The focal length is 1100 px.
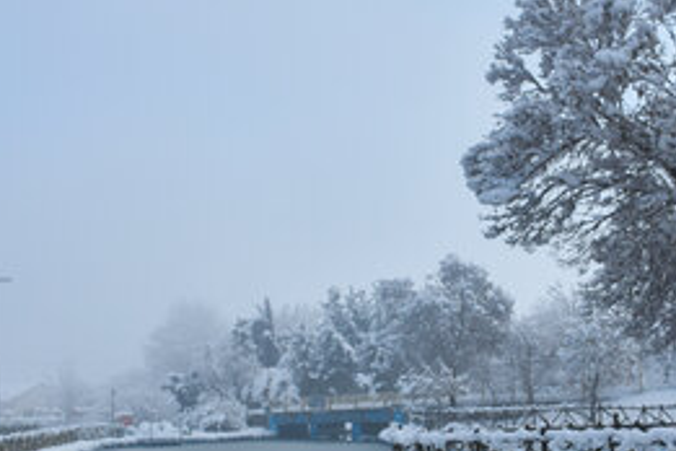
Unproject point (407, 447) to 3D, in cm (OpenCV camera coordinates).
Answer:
(146, 457, 2255)

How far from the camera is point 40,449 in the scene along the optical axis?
62783 mm

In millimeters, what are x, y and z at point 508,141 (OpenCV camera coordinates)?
(4016, -1964, 25643)

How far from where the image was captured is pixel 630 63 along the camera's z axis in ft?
77.5

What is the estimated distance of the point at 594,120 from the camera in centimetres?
2437

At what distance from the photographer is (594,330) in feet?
228

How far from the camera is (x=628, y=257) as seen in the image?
88.2ft

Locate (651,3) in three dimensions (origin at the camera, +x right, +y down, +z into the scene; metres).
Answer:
(7.66, -5.40, 26.60)

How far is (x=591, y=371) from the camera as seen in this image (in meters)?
69.5

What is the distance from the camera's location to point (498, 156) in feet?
84.2

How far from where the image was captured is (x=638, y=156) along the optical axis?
2491cm

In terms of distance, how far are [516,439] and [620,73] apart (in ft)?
28.8

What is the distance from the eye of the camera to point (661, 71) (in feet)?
83.1
